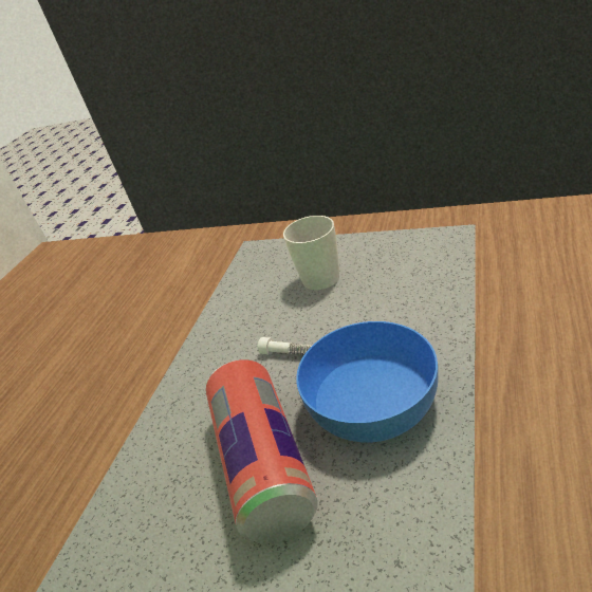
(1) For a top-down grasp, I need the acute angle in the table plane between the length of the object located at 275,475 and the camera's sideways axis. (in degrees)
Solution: 73 degrees.
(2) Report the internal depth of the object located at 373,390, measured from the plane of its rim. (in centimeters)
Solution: 3.0 cm.
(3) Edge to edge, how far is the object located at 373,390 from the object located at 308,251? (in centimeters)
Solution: 11.1 cm.
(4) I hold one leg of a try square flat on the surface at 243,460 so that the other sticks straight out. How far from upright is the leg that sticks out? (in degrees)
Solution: 20 degrees.
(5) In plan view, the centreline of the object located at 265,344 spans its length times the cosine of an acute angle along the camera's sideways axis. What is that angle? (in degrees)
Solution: 22 degrees.
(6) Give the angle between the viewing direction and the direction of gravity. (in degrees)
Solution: 55 degrees.
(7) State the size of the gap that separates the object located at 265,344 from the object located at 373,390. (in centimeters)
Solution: 2.0 cm.
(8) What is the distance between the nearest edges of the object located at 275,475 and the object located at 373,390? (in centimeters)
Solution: 1.6 cm.
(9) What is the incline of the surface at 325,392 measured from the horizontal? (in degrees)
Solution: 0 degrees.
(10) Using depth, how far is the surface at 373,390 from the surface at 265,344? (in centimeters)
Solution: 11.6 cm.
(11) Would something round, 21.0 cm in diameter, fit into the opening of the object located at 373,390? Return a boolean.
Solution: False
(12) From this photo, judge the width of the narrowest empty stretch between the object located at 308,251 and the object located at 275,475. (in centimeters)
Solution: 14.2 cm.
